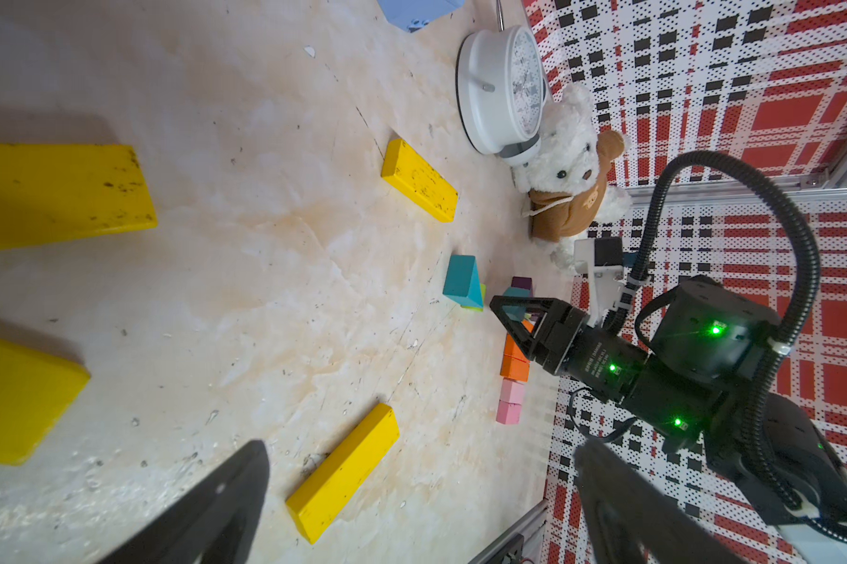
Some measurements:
how far do I still have to push forward to be even with the yellow bar at (x=318, y=502)
5.9 cm
Based on this wrist cam shot, is the teal block at (x=462, y=288) left of where the TCP is now? Write 1 for yes and 0 for no.
0
How far is the yellow bar at (x=318, y=502) from the tool's pointing line, up or down, in the wrist camera image?
down: 12.4 cm
hmm, the yellow bar at (x=318, y=502)... left of my hand or right?
left
how far forward along the gripper's pointing direction is the teal block at (x=462, y=288) relative to the finger tips
21.7 cm
